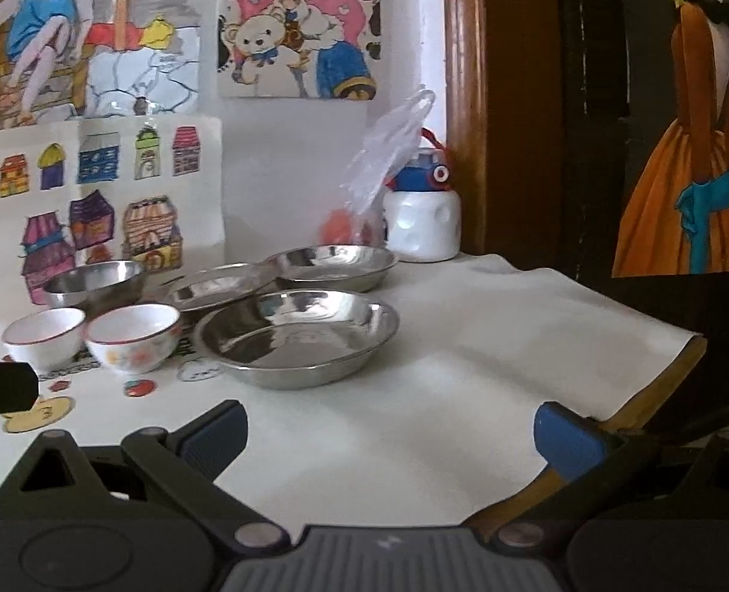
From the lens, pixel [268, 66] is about 55cm away.
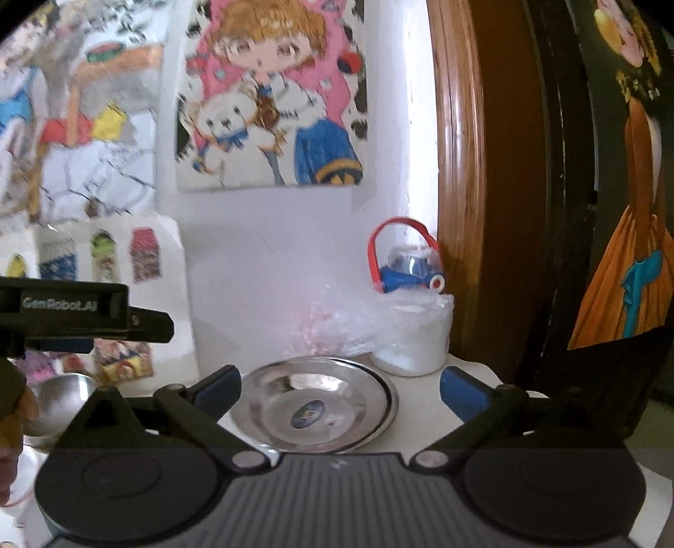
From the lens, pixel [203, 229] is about 34cm away.
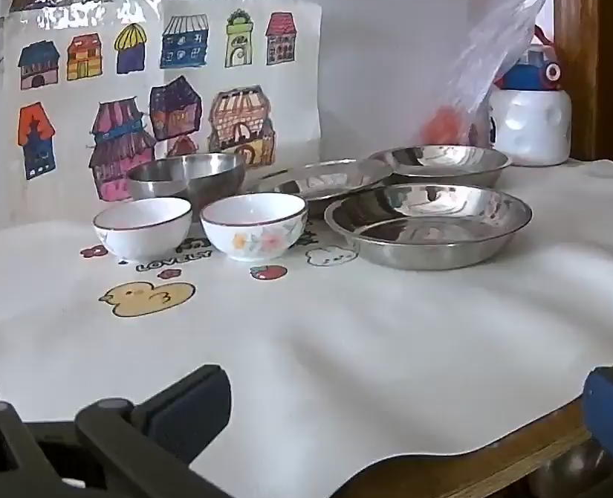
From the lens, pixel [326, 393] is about 27cm away.
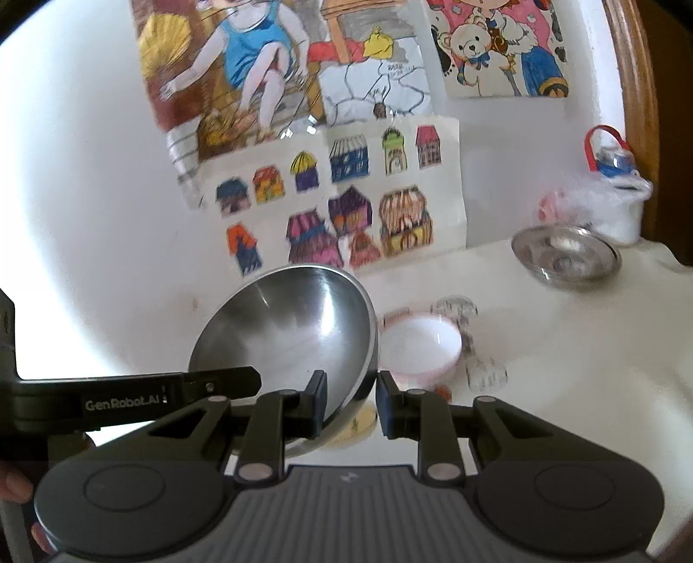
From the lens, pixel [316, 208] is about 43cm away.
